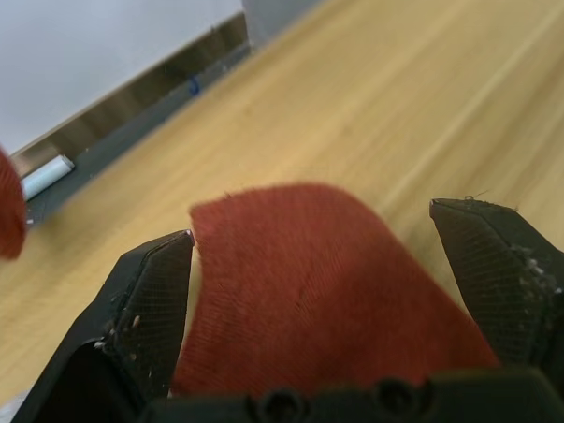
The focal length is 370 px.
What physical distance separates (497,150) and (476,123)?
1.9 centimetres

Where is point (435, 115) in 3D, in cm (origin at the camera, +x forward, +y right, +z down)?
(19.0, 8.0, -5.0)

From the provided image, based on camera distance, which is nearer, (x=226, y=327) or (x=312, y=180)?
(x=226, y=327)

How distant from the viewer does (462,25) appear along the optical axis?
22.3cm

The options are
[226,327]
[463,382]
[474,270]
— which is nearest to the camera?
[463,382]

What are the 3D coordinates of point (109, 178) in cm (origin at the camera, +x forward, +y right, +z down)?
(18.8, -8.7, -1.7)

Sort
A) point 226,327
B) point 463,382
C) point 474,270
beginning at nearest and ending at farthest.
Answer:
point 463,382, point 474,270, point 226,327

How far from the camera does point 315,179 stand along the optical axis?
0.576 feet

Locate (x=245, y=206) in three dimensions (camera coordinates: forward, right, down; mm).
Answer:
(160, -15, -2)

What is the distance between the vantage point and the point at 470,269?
0.282 ft

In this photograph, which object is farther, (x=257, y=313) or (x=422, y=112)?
(x=422, y=112)

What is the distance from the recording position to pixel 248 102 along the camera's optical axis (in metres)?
0.209

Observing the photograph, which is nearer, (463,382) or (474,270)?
(463,382)

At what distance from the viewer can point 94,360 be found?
0.203 feet

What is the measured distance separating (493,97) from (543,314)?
0.541ft

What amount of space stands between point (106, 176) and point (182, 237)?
0.107m

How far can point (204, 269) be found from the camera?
0.143 m

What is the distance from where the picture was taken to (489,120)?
0.184m

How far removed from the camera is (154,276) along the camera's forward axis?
0.079 metres

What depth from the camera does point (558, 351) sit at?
0.200 feet

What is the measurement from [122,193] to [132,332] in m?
0.130

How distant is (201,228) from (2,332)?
0.090 meters

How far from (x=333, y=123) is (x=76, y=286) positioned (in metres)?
0.144
